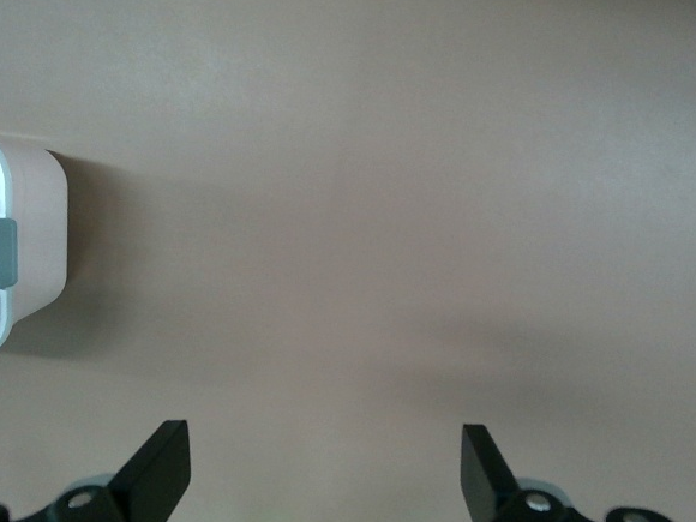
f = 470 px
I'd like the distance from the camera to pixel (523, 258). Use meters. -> 0.57 meters
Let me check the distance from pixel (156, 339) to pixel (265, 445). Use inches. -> 8 inches
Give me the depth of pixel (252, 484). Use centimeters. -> 62 centimeters
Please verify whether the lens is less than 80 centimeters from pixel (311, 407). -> yes
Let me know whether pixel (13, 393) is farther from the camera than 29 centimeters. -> yes
